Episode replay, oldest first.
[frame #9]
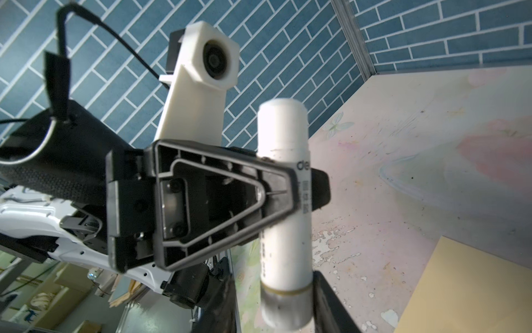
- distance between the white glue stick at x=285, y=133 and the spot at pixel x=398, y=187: 360 mm.
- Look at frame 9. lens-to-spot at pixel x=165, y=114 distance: 123 mm.
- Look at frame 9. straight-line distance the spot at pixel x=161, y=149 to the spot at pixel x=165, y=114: 36 mm.
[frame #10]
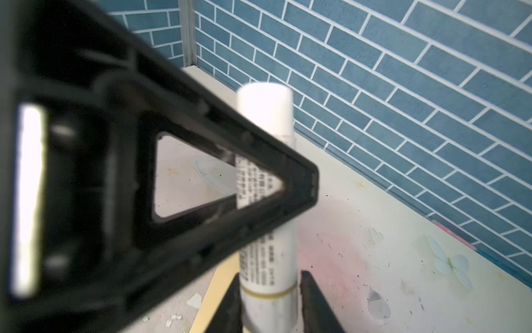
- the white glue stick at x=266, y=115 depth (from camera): 68 mm.
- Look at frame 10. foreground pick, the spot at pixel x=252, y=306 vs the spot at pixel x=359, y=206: The spot at pixel x=252, y=306.
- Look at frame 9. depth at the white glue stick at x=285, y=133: 80 mm.
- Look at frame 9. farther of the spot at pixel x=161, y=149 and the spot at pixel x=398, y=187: The spot at pixel x=398, y=187.
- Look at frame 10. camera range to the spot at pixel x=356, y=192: 492 mm.
